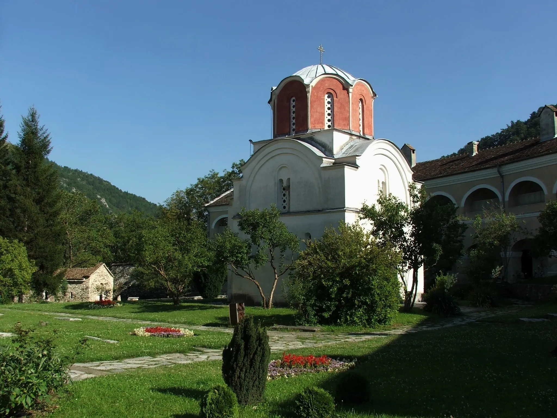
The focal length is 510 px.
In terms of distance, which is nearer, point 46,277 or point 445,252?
point 445,252

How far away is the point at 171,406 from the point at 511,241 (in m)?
23.1

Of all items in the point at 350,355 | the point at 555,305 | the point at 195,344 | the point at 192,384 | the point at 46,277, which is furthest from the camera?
the point at 46,277

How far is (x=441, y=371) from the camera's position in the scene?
7215 mm

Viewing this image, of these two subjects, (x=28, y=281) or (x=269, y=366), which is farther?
(x=28, y=281)

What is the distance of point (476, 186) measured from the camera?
2792 cm

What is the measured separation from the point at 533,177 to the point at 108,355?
22.8 meters

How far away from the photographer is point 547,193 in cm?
2419

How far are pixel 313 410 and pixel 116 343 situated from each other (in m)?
6.46

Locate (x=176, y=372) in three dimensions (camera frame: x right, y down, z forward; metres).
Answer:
(-1.48, 2.39, 7.38)

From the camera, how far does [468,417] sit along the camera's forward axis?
526 centimetres

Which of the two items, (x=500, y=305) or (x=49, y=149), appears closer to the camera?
(x=500, y=305)

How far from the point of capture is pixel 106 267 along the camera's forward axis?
101 ft

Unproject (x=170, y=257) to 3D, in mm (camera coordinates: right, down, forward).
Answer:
(-4761, 2125, 22359)

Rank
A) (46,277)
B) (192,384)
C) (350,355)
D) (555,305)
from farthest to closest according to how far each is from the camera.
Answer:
(46,277), (555,305), (350,355), (192,384)

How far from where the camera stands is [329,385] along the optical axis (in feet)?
21.5

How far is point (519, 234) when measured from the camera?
83.0 ft

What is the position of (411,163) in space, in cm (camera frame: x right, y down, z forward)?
(885, -304, 3350)

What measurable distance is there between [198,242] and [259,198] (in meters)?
3.48

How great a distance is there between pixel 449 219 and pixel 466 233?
1217 centimetres

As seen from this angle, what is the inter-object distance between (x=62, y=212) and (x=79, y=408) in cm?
3279

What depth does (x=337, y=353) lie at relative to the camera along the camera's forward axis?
29.4 ft

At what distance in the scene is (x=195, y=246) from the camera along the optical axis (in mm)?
22031
